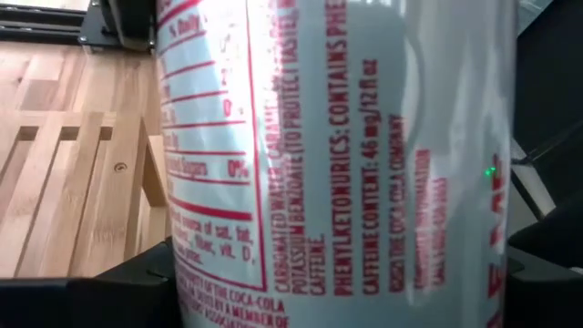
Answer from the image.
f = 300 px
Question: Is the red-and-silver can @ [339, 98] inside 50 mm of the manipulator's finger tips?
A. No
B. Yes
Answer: A. No

